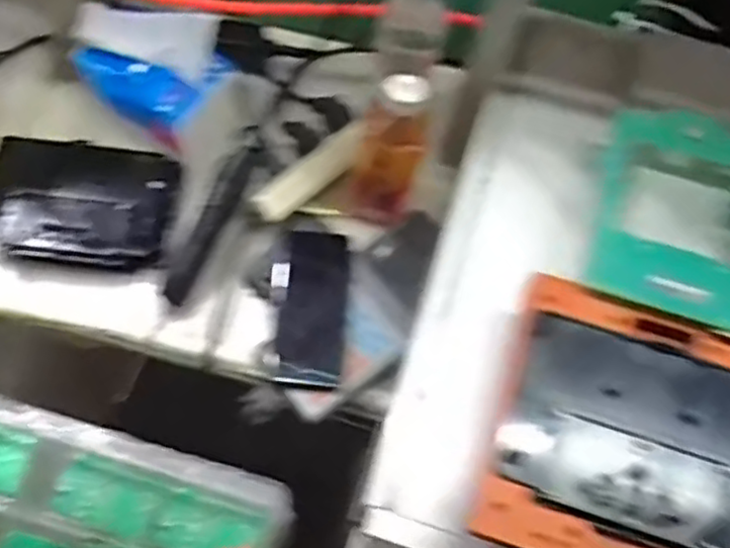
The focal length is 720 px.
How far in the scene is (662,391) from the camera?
0.524 m

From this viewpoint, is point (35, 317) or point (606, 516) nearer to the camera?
point (606, 516)

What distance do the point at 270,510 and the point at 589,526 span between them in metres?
0.305

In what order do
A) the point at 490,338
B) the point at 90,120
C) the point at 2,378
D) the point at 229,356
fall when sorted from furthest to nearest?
1. the point at 2,378
2. the point at 90,120
3. the point at 229,356
4. the point at 490,338

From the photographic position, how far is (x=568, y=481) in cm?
49.2

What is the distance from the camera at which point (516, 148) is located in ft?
2.273

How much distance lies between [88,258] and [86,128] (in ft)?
0.505

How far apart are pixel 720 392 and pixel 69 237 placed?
60.3 cm

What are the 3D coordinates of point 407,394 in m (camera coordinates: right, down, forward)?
(0.034, 0.097, 0.574)

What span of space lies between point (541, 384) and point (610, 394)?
0.049 metres

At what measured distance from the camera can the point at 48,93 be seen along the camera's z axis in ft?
2.660

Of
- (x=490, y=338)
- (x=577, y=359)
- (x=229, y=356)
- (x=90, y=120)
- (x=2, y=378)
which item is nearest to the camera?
(x=577, y=359)

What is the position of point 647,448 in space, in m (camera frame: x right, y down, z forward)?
(0.189, 0.119, 0.498)

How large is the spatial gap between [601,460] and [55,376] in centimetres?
77.7

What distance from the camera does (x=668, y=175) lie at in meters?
0.638

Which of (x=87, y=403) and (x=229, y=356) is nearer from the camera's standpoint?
(x=229, y=356)

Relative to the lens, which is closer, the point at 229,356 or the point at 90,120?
the point at 229,356

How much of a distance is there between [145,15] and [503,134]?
1.278ft

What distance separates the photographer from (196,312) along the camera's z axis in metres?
0.731

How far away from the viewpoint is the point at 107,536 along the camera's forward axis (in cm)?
63.5

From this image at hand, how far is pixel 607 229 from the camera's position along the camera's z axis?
1.865 ft

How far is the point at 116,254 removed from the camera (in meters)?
0.733

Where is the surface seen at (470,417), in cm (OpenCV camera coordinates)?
(7.9, 11.0, 55.0)
